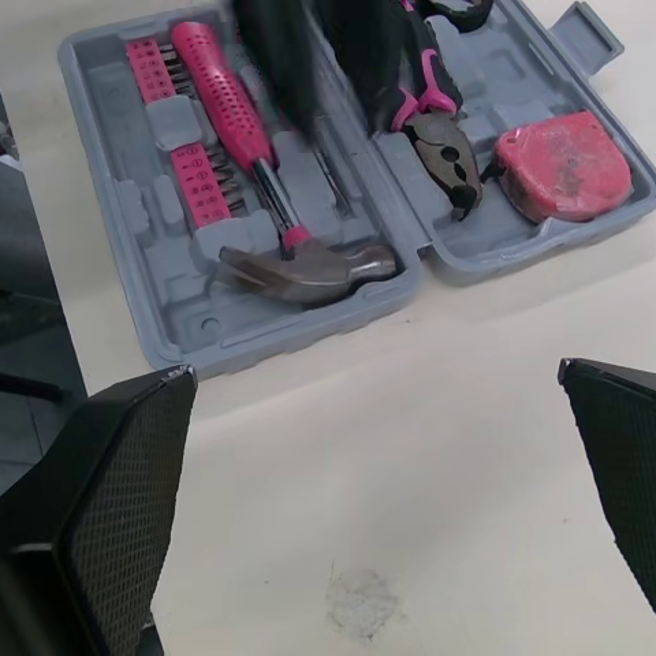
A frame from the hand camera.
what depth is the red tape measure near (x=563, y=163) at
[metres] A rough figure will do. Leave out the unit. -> 0.25
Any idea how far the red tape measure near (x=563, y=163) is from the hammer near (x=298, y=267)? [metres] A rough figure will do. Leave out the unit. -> 0.14
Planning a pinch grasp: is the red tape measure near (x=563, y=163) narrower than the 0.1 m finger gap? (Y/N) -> Y.
